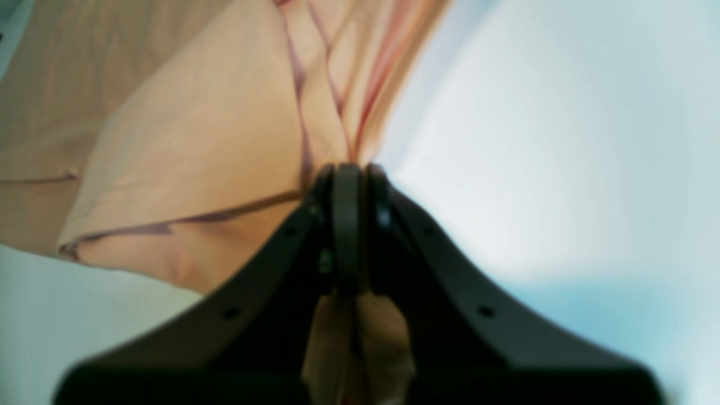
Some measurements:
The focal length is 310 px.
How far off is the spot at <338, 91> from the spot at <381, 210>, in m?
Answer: It's about 0.065 m.
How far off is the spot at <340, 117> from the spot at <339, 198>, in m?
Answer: It's about 0.049 m.
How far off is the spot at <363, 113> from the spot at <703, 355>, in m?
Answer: It's about 0.144 m.
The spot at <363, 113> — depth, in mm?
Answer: The depth is 128 mm.
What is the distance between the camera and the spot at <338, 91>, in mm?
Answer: Around 131 mm.
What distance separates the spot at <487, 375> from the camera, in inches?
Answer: Roughly 1.5 in from the viewpoint.
